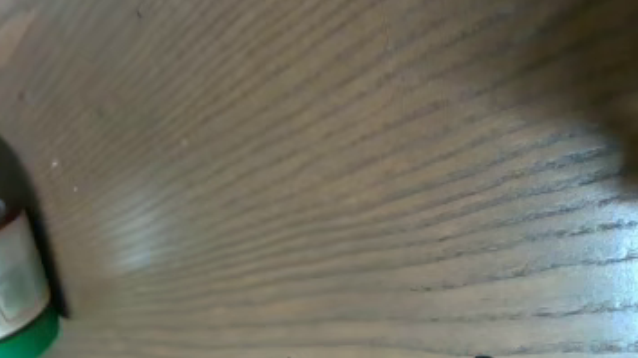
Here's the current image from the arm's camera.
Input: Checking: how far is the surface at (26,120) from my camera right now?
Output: Roughly 30.1 cm from the viewpoint.
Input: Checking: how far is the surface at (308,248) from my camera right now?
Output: Roughly 18.3 cm from the viewpoint.
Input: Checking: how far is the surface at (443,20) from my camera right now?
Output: Roughly 12.4 cm from the viewpoint.
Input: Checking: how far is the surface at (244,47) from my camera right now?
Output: Roughly 17.2 cm from the viewpoint.
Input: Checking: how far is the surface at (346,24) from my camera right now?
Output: Roughly 14.3 cm from the viewpoint.
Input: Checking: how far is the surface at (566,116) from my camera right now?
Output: Roughly 11.2 cm from the viewpoint.
